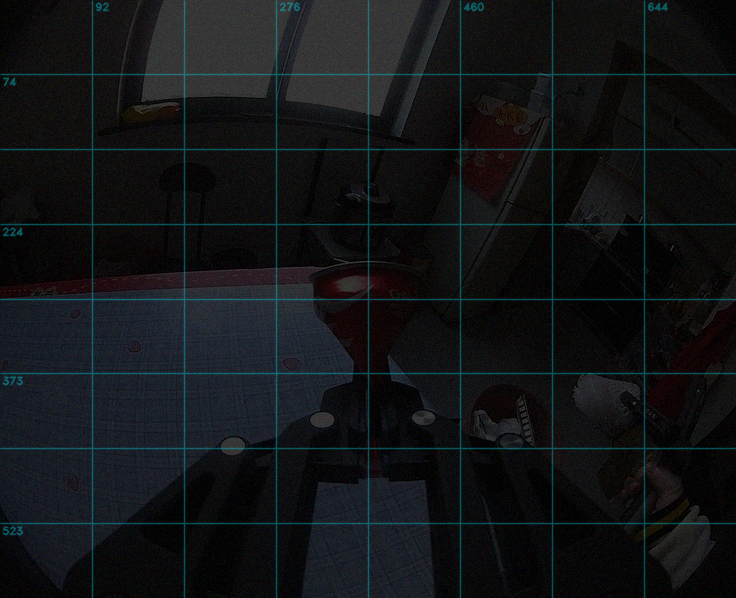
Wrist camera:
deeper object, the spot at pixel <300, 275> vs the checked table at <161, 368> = spot at pixel <300, 275>
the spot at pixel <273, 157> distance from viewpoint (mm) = 1136
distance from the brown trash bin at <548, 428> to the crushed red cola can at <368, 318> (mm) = 636
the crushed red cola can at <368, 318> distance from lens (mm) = 91
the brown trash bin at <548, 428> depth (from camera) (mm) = 491
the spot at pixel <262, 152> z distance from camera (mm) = 1094
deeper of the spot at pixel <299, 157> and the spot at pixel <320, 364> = spot at pixel <299, 157>
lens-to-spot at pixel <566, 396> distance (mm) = 1565
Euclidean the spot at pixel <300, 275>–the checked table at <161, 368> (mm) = 337
